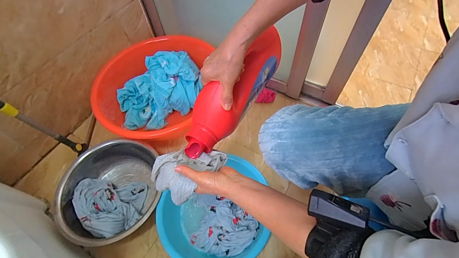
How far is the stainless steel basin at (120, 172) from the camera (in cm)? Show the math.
Edges: (107, 141), (107, 244)
Physical span ≈ 35.0 cm
Apparent span = 244 − 141 = 103 px
Focal length ≈ 220 px
Depth = focal length × physical span / apparent span = 220 × 35.0 / 103 = 74.8 cm
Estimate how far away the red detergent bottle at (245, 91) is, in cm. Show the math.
Edges: (276, 28), (187, 156)
Physical span ≈ 32.2 cm
Apparent span = √((276 − 187)² + (156 − 28)²) = 156 px
Depth = focal length × physical span / apparent span = 220 × 32.2 / 156 = 45.4 cm
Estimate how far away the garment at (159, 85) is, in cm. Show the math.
Edges: (116, 90), (200, 90)
Physical span ≈ 35.6 cm
Apparent span = 200 − 116 = 84 px
Depth = focal length × physical span / apparent span = 220 × 35.6 / 84 = 93.2 cm
